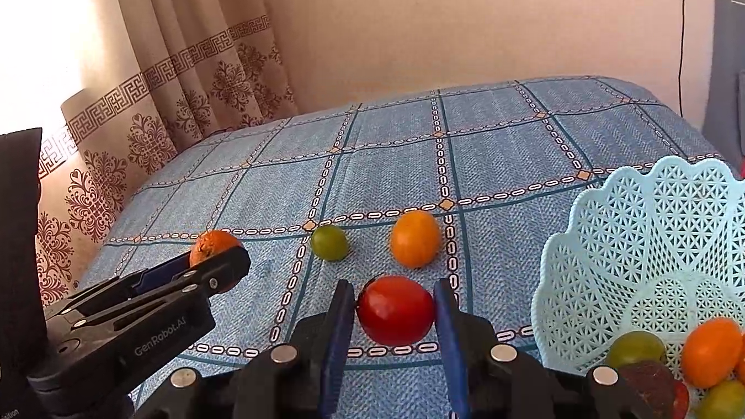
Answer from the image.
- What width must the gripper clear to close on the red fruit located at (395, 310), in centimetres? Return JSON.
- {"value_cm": 2.6}
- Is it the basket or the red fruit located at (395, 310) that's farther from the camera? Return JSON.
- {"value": "basket"}
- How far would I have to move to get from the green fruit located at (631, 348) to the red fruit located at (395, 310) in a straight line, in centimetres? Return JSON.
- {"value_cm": 12.5}
